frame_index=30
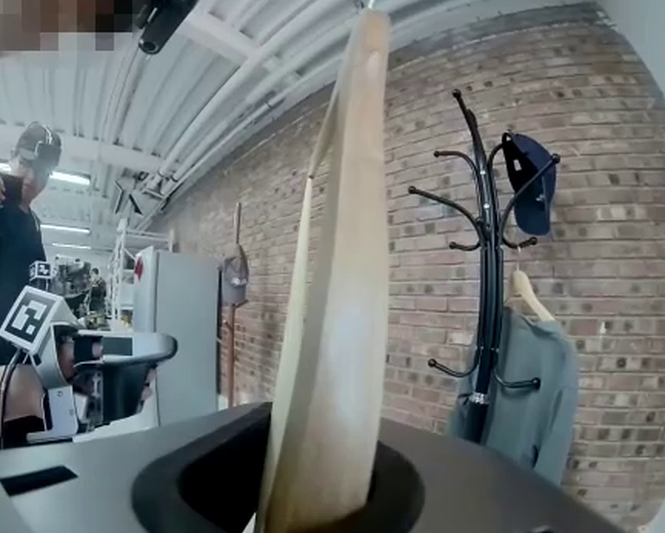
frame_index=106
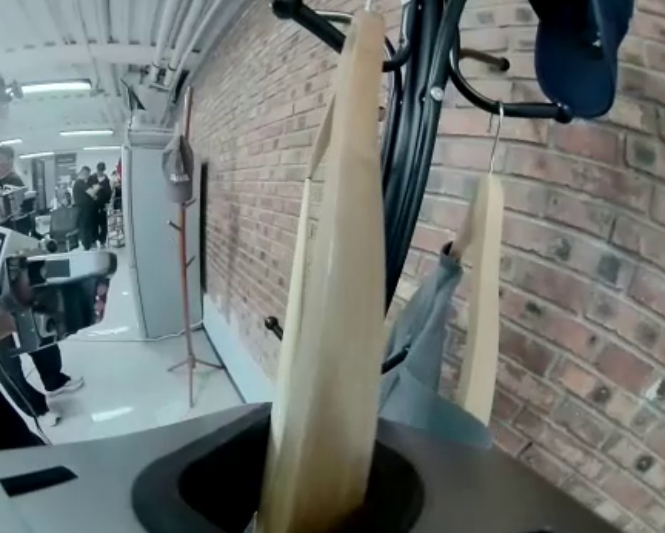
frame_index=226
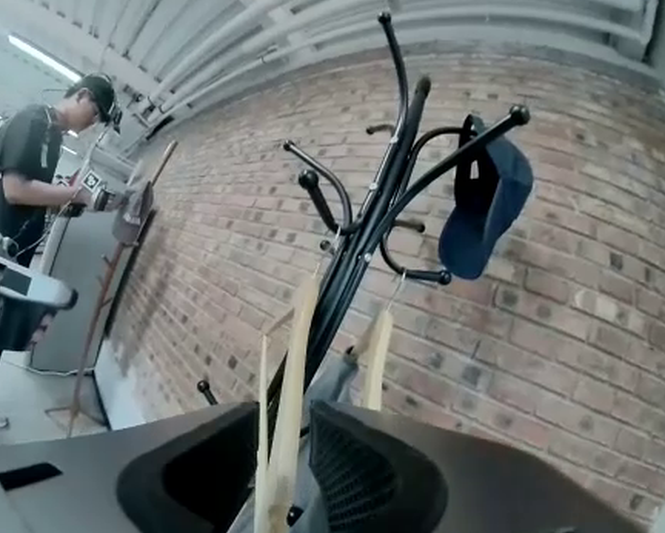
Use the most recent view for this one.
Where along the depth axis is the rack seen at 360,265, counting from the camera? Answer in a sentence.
I'd estimate 1.0 feet.
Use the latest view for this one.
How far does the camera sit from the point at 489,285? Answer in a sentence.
It's about 1.6 feet away.
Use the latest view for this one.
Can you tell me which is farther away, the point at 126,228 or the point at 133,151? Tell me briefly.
Looks like the point at 133,151.
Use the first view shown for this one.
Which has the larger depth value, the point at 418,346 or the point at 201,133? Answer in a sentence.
The farther one is the point at 201,133.
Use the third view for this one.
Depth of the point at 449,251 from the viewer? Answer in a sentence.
It's 1.3 feet away.
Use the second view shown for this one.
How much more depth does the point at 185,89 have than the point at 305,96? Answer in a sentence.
The point at 185,89 sits 4.6 feet further back.
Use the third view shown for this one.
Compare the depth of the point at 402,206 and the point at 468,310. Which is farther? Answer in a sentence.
That would be the point at 468,310.
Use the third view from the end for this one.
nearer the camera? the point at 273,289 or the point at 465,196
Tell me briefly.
Going with the point at 465,196.
